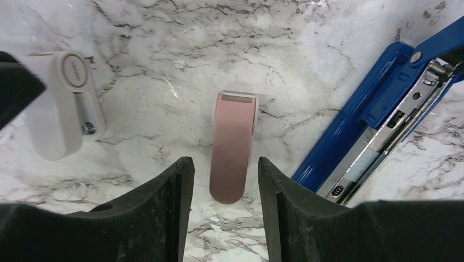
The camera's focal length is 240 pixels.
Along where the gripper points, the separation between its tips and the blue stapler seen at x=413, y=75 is 1.8 cm.
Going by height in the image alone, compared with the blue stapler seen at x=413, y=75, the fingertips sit lower.
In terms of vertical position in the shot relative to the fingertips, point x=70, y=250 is further down.
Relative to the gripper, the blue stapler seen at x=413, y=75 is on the right.
